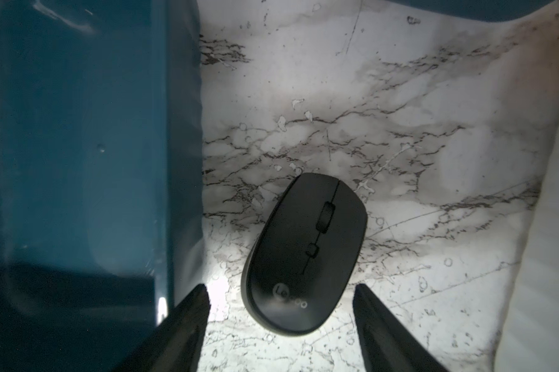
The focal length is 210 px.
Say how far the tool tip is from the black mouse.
2.4 centimetres
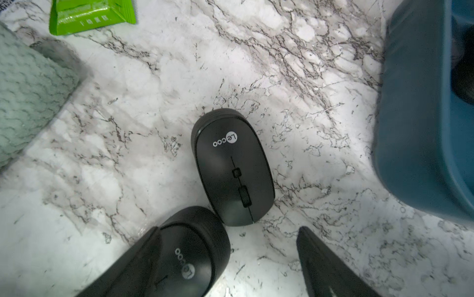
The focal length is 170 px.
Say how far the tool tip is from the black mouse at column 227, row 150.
6.3 centimetres
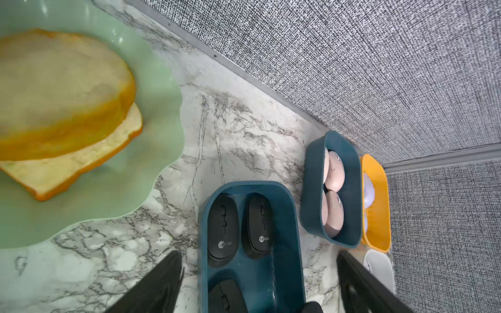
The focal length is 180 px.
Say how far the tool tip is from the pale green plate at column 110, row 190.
18.8 centimetres
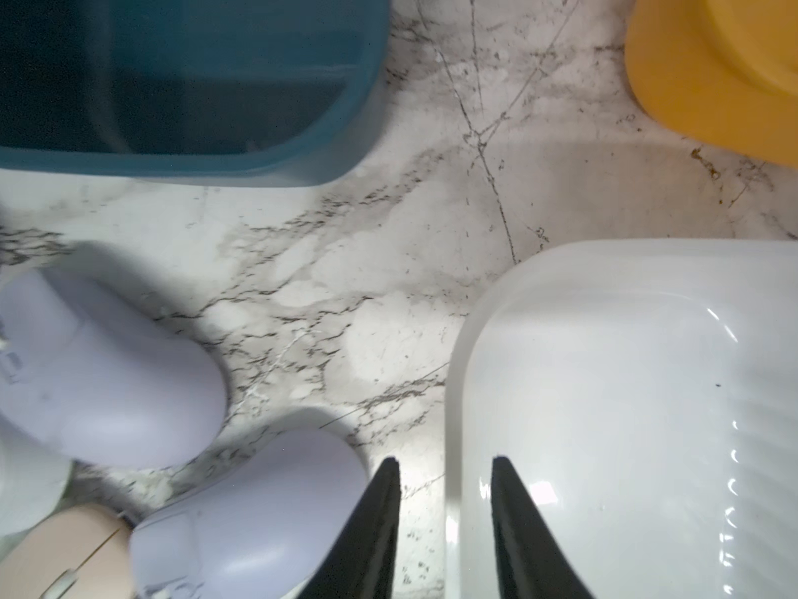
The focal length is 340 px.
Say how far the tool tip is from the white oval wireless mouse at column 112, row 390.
14.7 centimetres
